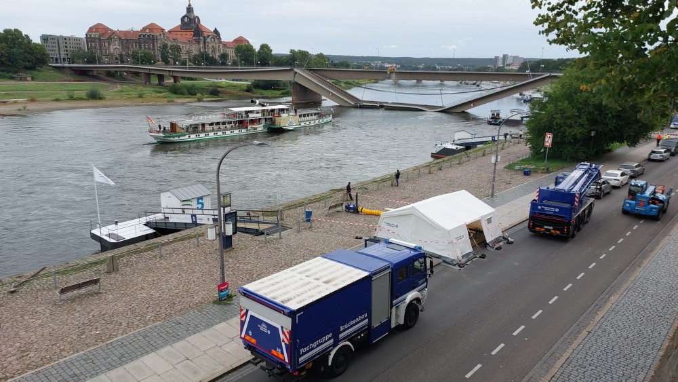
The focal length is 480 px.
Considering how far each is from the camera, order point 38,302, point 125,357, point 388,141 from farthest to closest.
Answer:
point 388,141, point 38,302, point 125,357

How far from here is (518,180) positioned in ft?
134

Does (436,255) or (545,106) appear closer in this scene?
(436,255)

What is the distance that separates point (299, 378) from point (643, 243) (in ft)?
66.1

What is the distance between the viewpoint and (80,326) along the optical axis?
1577 centimetres

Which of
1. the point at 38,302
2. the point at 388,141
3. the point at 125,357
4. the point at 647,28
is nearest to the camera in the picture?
the point at 647,28

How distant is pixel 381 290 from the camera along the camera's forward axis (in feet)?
46.5

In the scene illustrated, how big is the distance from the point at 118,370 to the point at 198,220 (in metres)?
16.7

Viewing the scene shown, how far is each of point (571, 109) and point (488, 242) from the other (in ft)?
91.7

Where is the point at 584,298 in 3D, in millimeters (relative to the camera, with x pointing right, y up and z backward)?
(9197, -4020, -18141)

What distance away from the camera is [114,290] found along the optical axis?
18.5 meters

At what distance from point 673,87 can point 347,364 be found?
10714 millimetres

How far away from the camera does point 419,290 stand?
16031mm

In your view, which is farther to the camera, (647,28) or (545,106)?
(545,106)

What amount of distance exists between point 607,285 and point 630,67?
35.1 ft

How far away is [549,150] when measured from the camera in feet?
159

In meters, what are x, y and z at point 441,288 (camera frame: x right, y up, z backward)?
(4.01, -3.84, -19.02)

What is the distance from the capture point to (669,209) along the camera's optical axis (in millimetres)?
30922

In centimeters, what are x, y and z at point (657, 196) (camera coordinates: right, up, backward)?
(1891, -32, -2866)

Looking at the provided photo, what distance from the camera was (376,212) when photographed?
30109 millimetres

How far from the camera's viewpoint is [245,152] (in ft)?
208

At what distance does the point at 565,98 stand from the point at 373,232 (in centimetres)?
3036

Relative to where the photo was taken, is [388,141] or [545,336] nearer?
[545,336]
